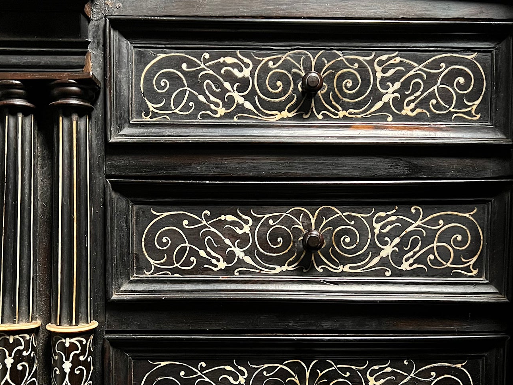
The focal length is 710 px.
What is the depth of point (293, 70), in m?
0.552
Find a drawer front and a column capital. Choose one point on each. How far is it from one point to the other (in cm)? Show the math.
Drawer front: at (312, 85), depth: about 53.6 cm
Column capital: at (73, 93), depth: about 52.6 cm
Offset in the image plane: about 17.7 cm
Depth offset = 53.6 - 52.6 = 1.0 cm
Total distance = sqrt(offset in the image plane^2 + depth offset^2) = sqrt(17.7^2 + 1.0^2) = 17.7 cm
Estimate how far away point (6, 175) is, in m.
0.526
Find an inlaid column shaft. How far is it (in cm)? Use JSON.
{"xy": [70, 284], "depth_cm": 53.0}
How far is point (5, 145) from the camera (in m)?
0.528
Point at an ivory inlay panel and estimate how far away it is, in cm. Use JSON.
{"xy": [287, 96], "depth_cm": 55.3}
